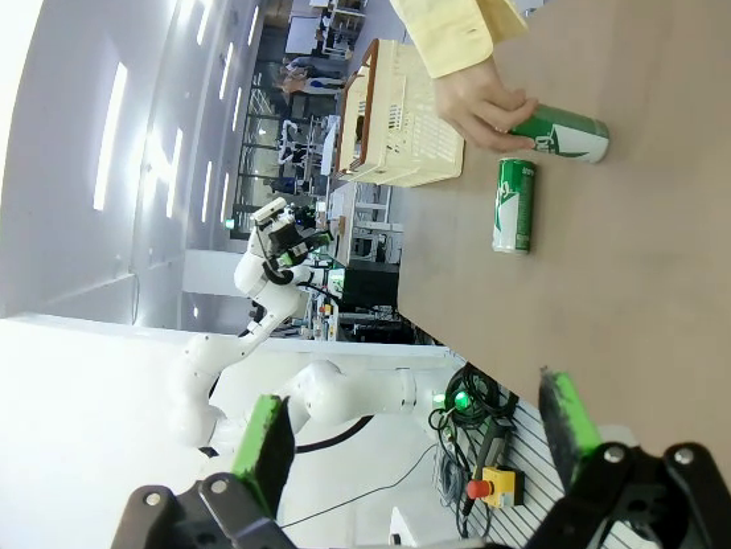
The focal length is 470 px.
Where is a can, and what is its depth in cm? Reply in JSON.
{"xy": [516, 179], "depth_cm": 65.5}
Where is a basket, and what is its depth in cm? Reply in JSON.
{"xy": [395, 139], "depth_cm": 88.2}
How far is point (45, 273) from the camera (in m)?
2.222
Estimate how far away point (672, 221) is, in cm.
41.6
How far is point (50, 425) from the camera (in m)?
1.466
